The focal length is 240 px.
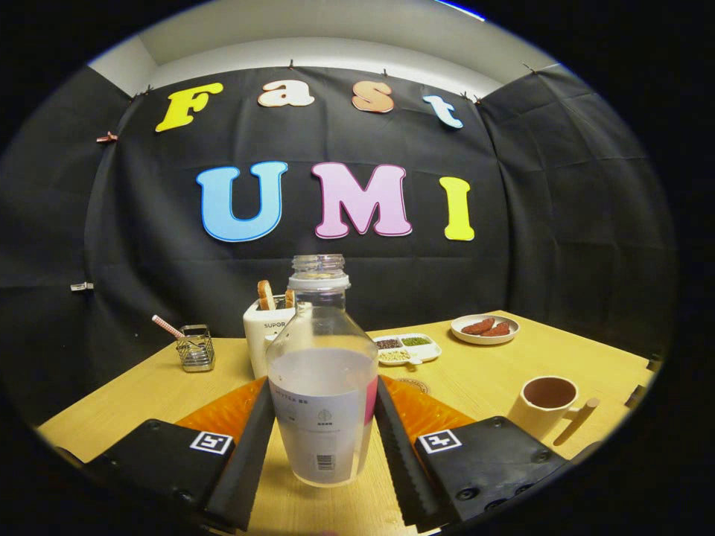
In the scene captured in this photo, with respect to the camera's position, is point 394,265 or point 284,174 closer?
point 284,174

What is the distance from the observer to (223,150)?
0.657 metres

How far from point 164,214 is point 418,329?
92.3 centimetres

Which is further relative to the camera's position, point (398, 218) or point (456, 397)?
point (398, 218)

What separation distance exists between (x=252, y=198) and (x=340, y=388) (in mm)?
745

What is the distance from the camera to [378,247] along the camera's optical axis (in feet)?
2.676

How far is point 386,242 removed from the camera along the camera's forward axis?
32.47 inches

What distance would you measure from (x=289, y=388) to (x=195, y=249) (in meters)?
0.721

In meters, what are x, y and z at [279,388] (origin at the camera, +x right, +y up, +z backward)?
(-0.037, -0.069, -0.103)

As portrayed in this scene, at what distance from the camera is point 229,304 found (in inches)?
26.30

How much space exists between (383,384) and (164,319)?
0.807m

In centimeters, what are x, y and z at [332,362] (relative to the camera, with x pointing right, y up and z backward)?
(-1.1, -5.0, -10.5)

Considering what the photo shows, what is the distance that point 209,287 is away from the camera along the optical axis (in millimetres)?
649

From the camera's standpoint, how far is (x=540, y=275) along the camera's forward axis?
3.055 feet

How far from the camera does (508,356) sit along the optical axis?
1.475ft

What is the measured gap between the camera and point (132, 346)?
0.541m

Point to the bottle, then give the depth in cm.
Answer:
(322, 387), 9.9 cm

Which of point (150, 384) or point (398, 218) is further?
point (398, 218)
